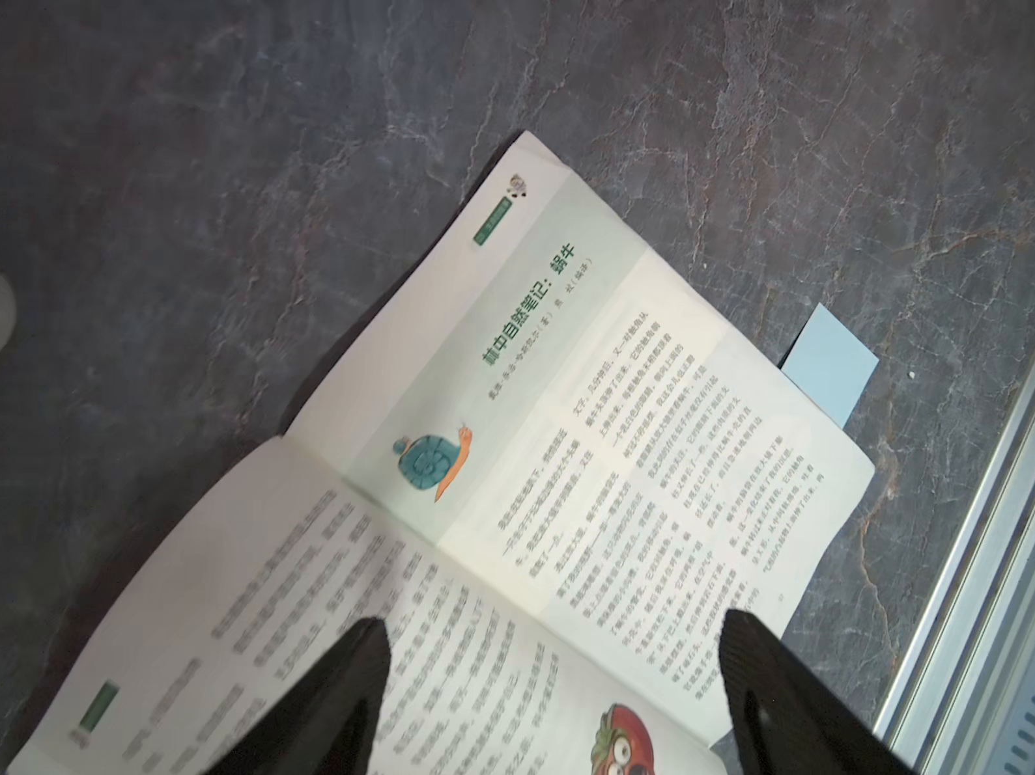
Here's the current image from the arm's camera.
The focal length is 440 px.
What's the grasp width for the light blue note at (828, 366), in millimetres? about 52 millimetres
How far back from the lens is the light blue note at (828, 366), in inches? about 9.8 inches
